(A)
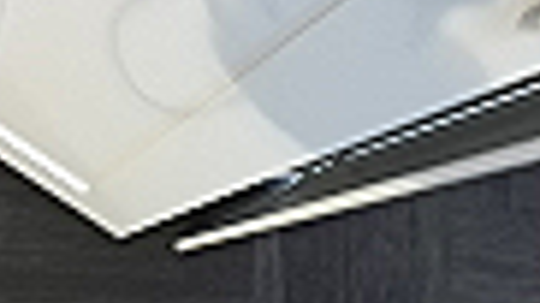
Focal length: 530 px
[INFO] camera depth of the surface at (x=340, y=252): 1.33m
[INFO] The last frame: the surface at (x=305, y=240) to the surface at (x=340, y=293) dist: 0.17m
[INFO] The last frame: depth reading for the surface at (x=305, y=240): 1.28m
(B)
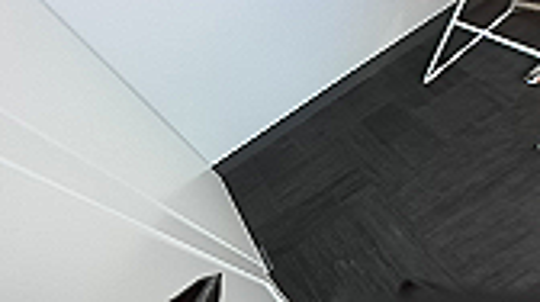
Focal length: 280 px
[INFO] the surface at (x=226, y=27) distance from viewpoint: 1.00m
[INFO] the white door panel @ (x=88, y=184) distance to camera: 0.53m
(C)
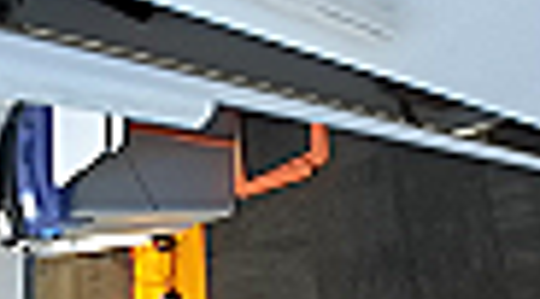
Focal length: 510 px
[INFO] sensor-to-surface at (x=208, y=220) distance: 2.05m
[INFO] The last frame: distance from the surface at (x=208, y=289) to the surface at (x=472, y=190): 1.22m
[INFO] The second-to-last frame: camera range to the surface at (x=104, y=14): 0.82m
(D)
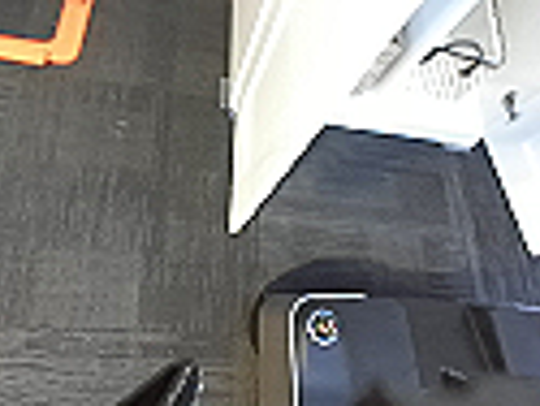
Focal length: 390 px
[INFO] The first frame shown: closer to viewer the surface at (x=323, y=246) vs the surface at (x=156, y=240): the surface at (x=156, y=240)
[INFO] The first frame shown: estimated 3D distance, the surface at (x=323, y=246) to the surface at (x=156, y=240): 0.43m
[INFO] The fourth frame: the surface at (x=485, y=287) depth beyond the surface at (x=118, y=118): 0.17m
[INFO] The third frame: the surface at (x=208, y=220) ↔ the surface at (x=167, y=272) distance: 0.43m
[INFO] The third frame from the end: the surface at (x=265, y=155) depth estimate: 1.39m
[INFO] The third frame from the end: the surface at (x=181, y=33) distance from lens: 0.95m
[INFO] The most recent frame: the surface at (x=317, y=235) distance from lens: 1.04m
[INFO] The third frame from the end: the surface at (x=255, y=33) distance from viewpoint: 1.07m
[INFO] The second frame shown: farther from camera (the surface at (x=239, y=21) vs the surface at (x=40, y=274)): the surface at (x=239, y=21)
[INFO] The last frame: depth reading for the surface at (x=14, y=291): 0.77m
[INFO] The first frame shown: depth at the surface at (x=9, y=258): 0.92m
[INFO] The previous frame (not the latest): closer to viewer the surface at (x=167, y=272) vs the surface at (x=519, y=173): the surface at (x=519, y=173)
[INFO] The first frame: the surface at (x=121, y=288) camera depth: 1.01m
